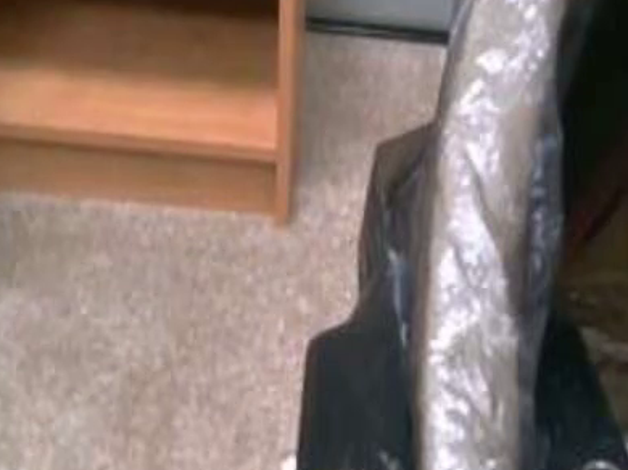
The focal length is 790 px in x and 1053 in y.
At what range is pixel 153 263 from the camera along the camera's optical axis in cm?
76.1

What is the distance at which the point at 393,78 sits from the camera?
993 millimetres

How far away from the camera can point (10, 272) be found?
0.741 metres

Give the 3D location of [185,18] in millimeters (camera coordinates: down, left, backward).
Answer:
(-185, 145, -910)

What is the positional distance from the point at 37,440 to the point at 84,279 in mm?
147

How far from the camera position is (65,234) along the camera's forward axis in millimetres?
779

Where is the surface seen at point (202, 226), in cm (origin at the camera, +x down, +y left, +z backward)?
(-0.6, 11.2, -79.8)

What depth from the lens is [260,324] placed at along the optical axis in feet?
2.350

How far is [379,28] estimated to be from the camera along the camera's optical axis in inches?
40.72

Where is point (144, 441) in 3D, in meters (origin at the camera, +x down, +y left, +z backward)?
(0.126, 0.137, -0.633)

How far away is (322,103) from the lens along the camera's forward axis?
94.7cm

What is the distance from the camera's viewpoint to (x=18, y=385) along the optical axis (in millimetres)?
662

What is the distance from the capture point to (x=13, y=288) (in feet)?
2.394
